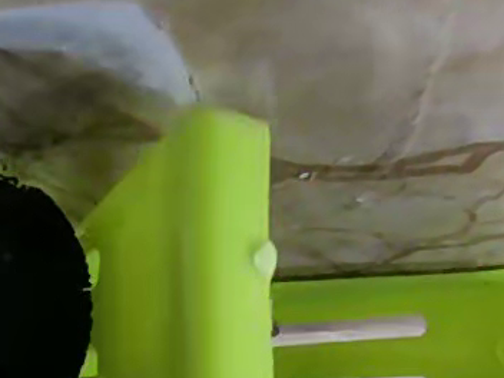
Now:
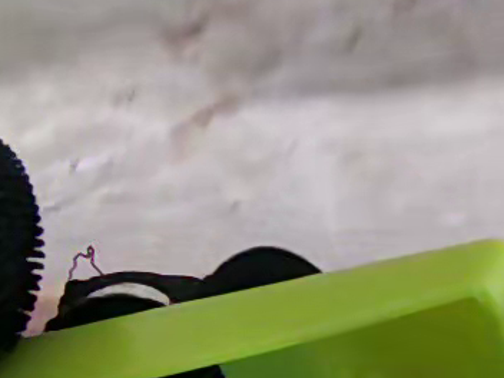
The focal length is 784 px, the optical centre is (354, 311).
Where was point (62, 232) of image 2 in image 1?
out of view
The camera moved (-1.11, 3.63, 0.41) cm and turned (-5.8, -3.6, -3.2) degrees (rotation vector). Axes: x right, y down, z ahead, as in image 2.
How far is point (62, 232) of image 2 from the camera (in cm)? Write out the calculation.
Same point in image 1: out of view, so can't triangulate
Depth by eye ≈ 35.8 cm
